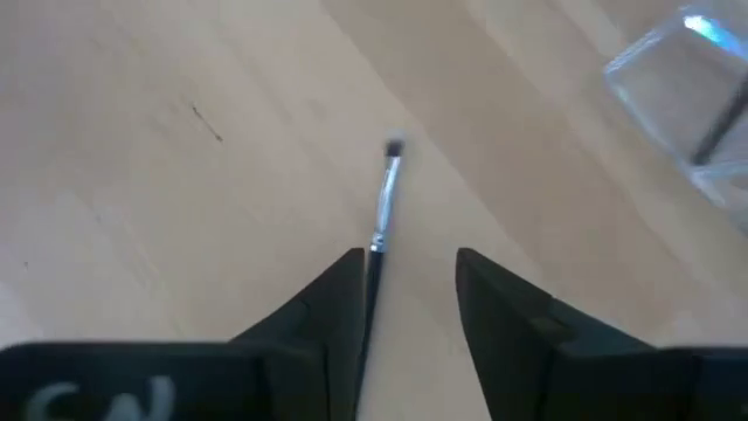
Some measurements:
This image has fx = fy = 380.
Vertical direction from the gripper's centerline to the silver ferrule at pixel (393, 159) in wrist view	Up
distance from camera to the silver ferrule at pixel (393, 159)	15.9 centimeters
